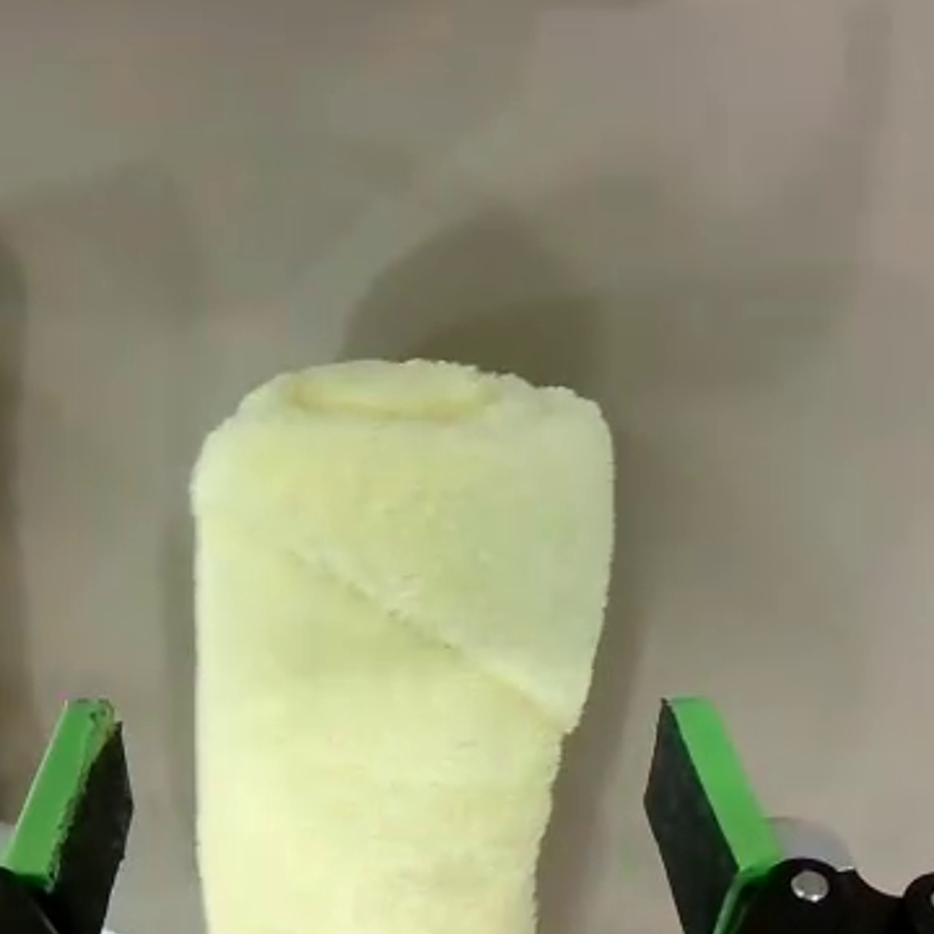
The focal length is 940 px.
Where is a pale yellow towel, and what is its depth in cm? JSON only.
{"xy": [398, 621], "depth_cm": 15.4}
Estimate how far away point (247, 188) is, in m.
0.208
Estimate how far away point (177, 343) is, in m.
0.225
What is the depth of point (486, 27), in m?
0.182
